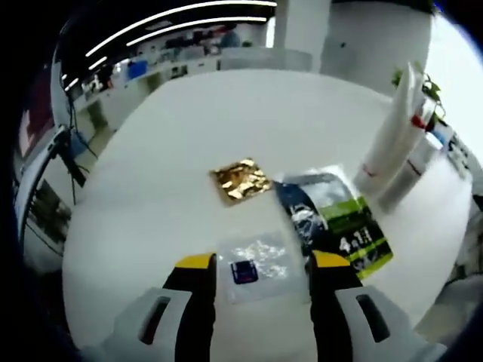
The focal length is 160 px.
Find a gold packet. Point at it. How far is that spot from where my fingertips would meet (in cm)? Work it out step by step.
Where the fingertips would meet: at (253, 247), depth ≈ 12.4 cm
Gold packet: at (240, 180), depth ≈ 20.3 cm
Forward = object depth - fingertip depth = 20.3 - 12.4 = 7.9 cm
Right of the fingertips ≈ -1.9 cm
Down from the fingertips ≈ -5.7 cm
Total distance = √(forward² + right² + down²) = √(7.9² + (-1.9)² + (-5.7)²) = 9.9 cm
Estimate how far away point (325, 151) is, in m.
0.25
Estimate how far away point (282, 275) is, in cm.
13.1
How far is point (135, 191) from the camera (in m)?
0.19
